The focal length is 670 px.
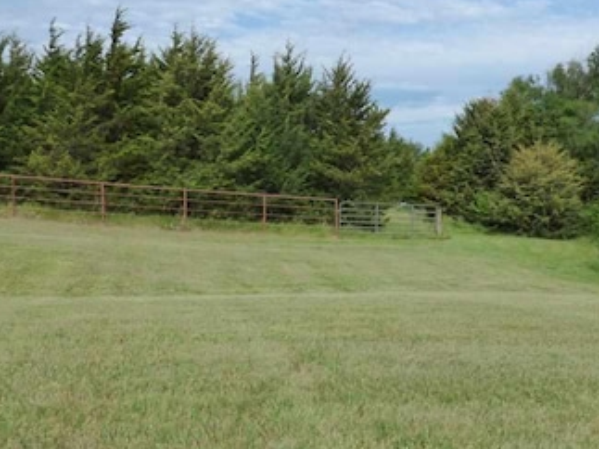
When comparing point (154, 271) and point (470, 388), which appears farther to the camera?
point (154, 271)

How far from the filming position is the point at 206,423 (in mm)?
3149

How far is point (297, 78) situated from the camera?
28582 mm

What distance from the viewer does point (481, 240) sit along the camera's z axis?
82.7 ft

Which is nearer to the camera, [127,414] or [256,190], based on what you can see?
[127,414]

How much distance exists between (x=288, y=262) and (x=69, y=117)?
12.0m

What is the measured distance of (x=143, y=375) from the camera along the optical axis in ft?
13.4

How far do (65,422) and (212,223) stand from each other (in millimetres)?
19210

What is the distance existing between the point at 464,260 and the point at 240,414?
15587 millimetres

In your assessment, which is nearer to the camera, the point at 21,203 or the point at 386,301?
the point at 386,301

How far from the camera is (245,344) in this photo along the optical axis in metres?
5.31

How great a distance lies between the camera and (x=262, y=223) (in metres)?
22.6

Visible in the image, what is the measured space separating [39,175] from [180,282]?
43.6ft

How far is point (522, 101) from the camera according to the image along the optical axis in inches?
1385

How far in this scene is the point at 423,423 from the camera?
126 inches

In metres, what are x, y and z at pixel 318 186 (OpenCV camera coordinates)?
(0.79, -1.54, 27.66)

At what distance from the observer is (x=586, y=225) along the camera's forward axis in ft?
100

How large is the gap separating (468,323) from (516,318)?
0.89 metres

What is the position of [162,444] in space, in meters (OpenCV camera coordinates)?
(-0.57, 0.93, 2.85)

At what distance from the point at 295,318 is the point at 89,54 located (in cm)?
2053

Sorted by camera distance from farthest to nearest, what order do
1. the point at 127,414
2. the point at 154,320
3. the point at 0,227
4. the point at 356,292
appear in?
1. the point at 0,227
2. the point at 356,292
3. the point at 154,320
4. the point at 127,414

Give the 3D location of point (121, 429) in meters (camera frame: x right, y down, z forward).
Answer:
(-0.79, 0.92, 3.05)

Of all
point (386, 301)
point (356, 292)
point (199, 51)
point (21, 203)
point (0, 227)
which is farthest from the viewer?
point (199, 51)
